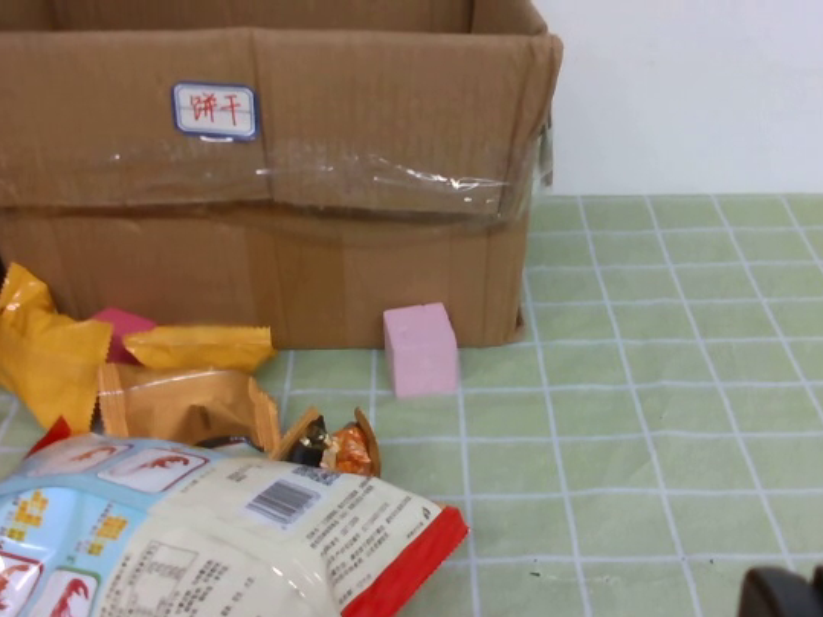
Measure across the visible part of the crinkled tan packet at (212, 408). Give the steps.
Actual span ~ 9.3 cm
Endpoints: (100, 395), (277, 416)
Apparent span = sqrt((277 - 100)**2 + (416 - 395)**2) = 178 px
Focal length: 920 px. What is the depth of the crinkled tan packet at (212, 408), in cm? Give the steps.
Distance = focal length * actual span / apparent span = 920 * 9.3 / 178 = 48.1 cm
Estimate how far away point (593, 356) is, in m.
0.581
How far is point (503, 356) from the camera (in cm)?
57.8
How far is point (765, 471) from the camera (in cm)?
51.2
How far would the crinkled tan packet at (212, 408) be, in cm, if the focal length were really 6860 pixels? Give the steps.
Distance = focal length * actual span / apparent span = 6860 * 9.3 / 178 = 358.4 cm
